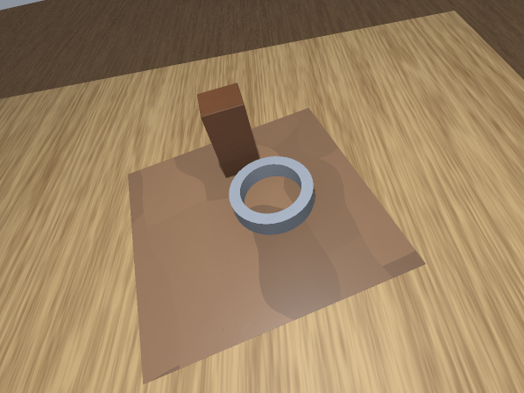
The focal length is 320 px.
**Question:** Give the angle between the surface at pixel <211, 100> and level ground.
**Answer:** 0°

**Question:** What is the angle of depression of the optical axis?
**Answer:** 52°

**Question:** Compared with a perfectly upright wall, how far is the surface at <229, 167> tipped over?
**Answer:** 0°

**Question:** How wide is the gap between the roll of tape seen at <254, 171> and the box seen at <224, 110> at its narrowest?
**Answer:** 0.6 cm

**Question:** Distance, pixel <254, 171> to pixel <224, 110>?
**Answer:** 9.0 cm

